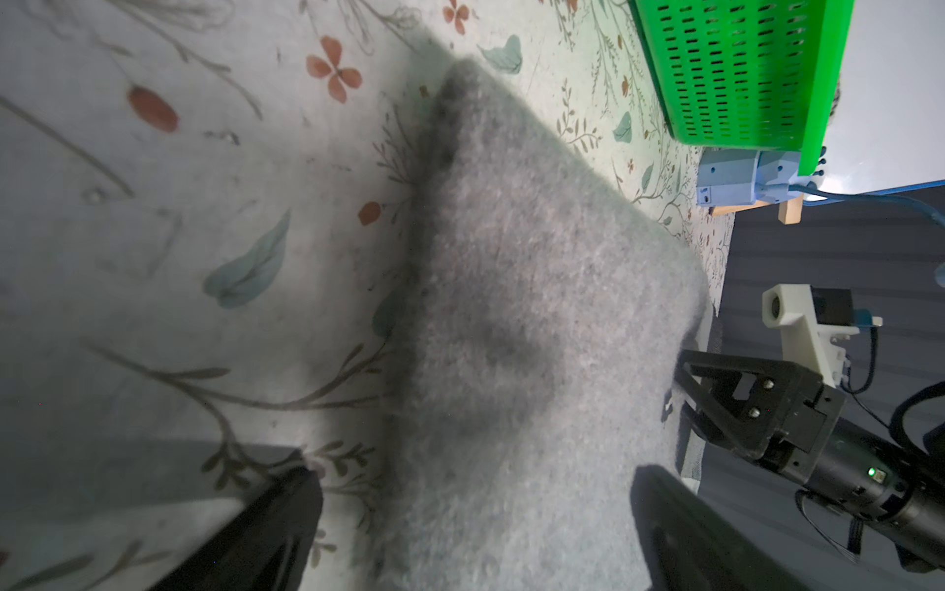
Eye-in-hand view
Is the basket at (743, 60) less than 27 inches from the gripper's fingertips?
Yep
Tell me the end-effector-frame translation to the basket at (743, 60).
6.6 inches to the right, 4.6 inches up, 7.1 inches forward
